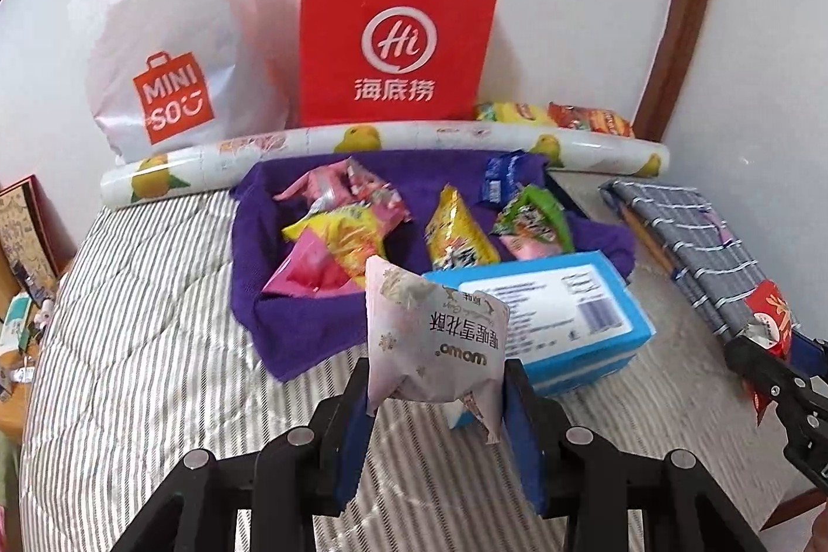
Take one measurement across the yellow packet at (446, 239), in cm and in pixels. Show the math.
Actual size ≈ 4.5 cm
Endpoints: (429, 251), (475, 221)
Size in the image = √((475 − 429)² + (251 − 221)²) = 55 px
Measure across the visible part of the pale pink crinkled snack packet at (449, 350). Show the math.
Actual size ≈ 4.3 cm
Endpoints: (367, 344), (504, 354)
Size in the image = √((504 − 367)² + (354 − 344)²) = 137 px
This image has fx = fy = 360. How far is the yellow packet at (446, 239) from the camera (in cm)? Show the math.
Depth = focal length × actual size / size in the image = 360 × 4.5 / 55 = 29.5 cm
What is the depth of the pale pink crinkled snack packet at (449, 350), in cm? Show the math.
Depth = focal length × actual size / size in the image = 360 × 4.3 / 137 = 11.3 cm
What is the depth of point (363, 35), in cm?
32.8
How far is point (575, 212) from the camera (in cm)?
37.9
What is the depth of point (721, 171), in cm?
52.6
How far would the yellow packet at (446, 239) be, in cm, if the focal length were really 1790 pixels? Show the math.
Depth = focal length × actual size / size in the image = 1790 × 4.5 / 55 = 146.5 cm
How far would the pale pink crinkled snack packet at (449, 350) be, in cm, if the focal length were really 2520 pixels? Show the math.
Depth = focal length × actual size / size in the image = 2520 × 4.3 / 137 = 79.1 cm
